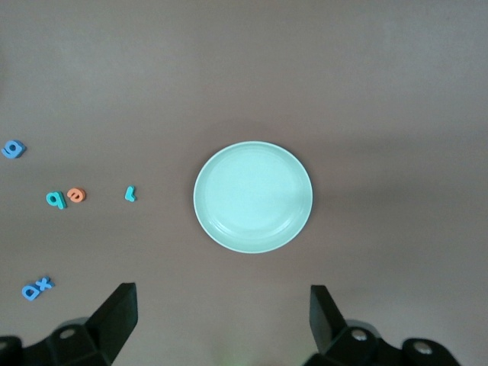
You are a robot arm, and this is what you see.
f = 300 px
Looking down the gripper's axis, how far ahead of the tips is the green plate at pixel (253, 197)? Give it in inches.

Around 13.9 in to go.

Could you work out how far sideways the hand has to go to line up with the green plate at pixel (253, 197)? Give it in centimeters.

Around 2.7 cm to the right.

